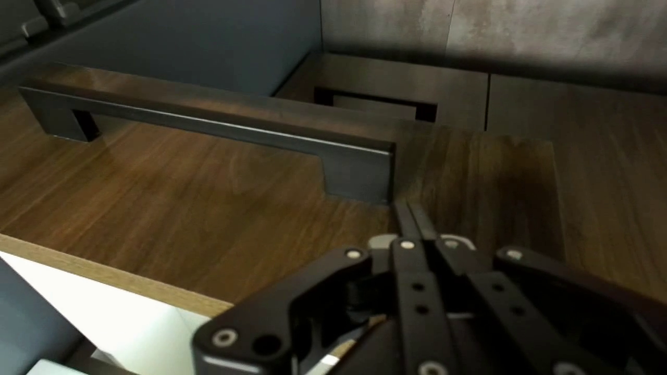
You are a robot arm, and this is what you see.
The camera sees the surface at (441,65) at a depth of 85 cm.
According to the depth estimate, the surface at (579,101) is 68 cm from the camera.
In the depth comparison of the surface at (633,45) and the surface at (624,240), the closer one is the surface at (624,240).
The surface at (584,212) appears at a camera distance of 49 cm.
